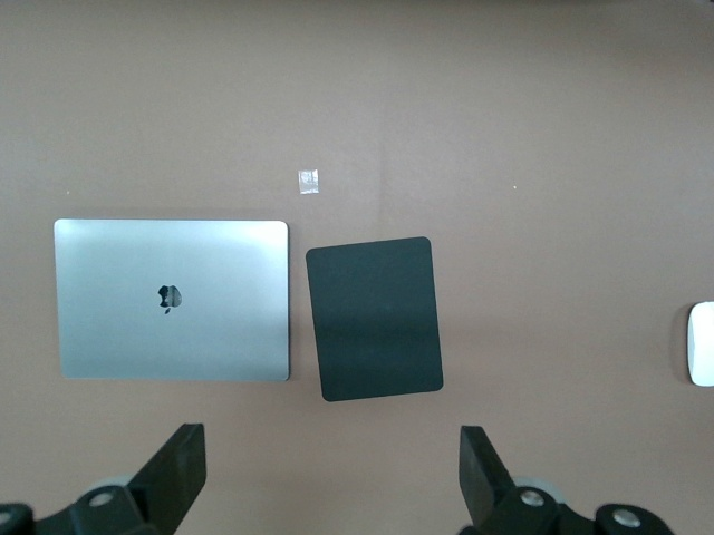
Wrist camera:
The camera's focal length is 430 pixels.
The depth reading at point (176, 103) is 54 centimeters.
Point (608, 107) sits 54 centimeters from the camera.
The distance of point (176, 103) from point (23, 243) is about 28 centimeters.
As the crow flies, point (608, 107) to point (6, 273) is 81 centimeters.
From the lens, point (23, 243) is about 57 centimeters away.
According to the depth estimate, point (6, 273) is 57 centimeters from the camera.
